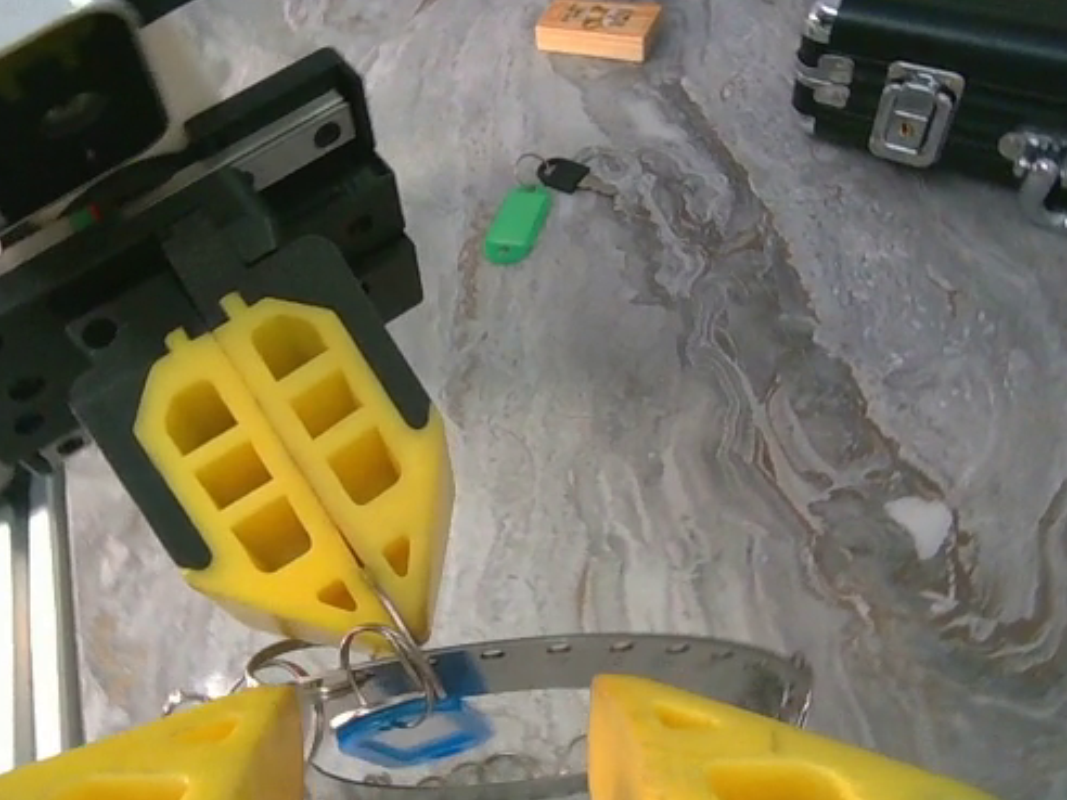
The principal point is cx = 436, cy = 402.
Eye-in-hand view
Operator: Determine the 3D coordinates of the green-tagged key in the camera frame, defined as x right, y up, z forward, and express them in inches.
Robot: [1.4, 3.2, 15.2]
